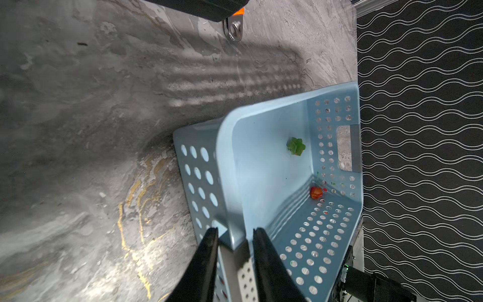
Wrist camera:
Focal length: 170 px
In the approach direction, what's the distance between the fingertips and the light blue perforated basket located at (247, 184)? about 105mm
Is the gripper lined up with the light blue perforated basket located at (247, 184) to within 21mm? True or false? false
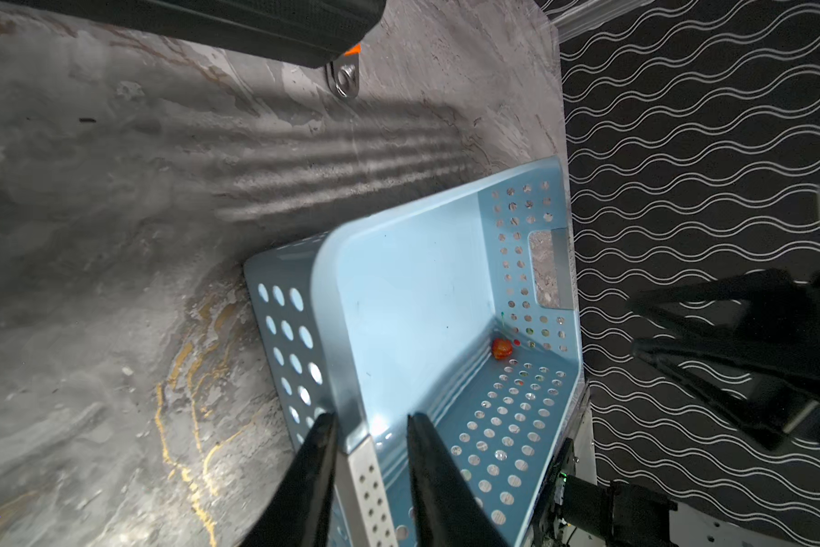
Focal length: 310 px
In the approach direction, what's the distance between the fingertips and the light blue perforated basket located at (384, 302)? about 125mm
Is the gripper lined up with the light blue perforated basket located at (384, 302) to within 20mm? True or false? false
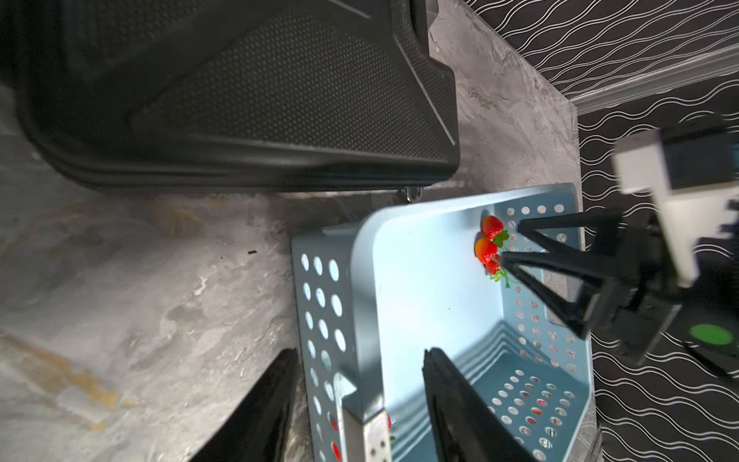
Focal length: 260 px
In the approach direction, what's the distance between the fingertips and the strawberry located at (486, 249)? about 185mm
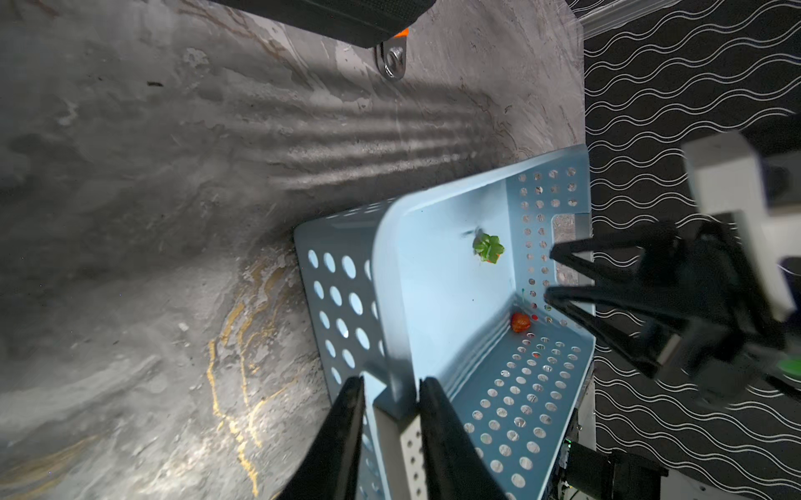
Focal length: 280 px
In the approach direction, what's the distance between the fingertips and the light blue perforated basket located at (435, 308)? about 125mm
